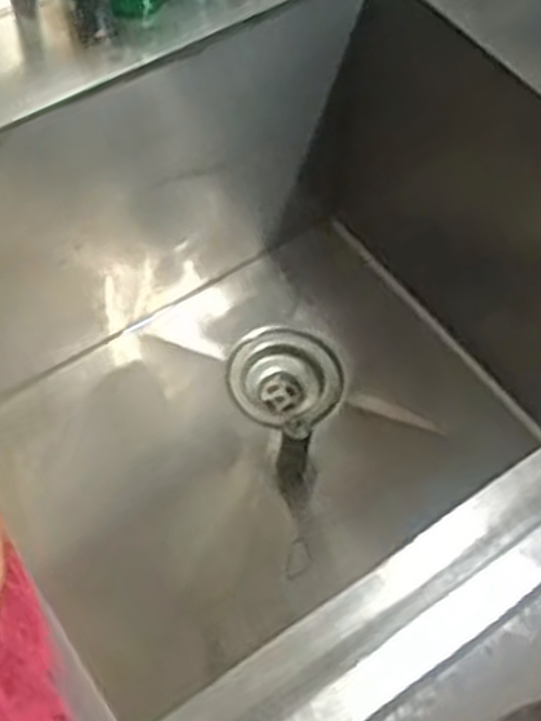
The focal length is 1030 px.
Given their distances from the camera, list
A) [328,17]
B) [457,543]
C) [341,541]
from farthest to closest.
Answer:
[341,541] → [328,17] → [457,543]

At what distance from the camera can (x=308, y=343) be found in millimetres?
1084

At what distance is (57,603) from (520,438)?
1.539ft

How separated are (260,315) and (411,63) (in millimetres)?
323

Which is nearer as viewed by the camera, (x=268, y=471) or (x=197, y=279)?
(x=268, y=471)

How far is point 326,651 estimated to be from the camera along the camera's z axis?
1.882 feet

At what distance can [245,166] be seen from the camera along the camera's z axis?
1.05 m

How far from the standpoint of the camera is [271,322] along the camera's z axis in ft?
3.65

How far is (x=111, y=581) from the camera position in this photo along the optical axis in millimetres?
951

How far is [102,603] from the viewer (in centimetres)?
94.0

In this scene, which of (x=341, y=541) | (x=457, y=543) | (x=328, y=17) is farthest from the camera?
(x=341, y=541)

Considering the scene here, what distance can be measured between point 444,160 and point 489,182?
0.176 feet

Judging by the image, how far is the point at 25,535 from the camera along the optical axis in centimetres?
97.2

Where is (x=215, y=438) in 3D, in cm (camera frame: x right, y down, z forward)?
(-5.3, 7.6, 101.3)

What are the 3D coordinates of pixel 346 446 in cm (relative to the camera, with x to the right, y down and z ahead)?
(7.4, 8.4, 103.3)

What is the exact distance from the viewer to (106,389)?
3.452 ft

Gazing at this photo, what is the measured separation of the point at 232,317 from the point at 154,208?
14.2 cm

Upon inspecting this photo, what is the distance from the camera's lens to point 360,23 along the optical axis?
3.071 feet

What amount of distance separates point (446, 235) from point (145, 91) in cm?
33.0

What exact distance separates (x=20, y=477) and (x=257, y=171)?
0.39m

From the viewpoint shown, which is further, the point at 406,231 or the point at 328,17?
the point at 406,231

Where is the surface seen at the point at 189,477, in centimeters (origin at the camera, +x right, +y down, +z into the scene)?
(-7.7, 11.1, 99.6)
